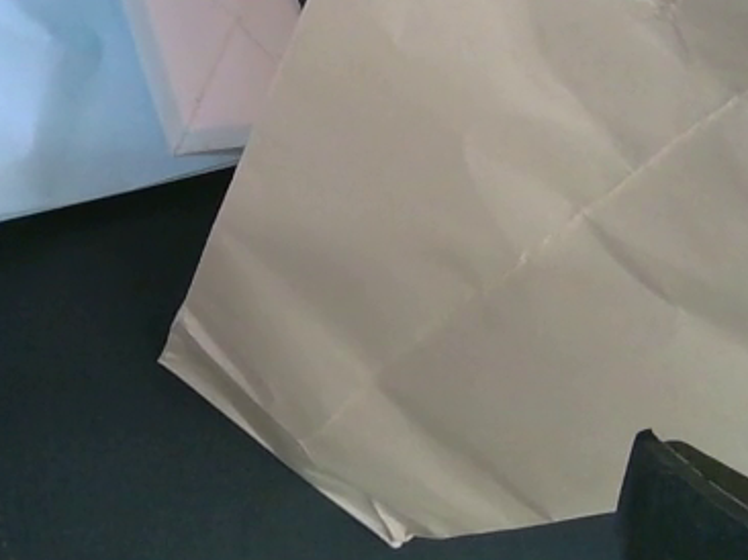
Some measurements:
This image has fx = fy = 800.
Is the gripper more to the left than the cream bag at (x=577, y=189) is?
Yes

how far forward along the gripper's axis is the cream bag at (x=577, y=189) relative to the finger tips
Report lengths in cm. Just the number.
3.9

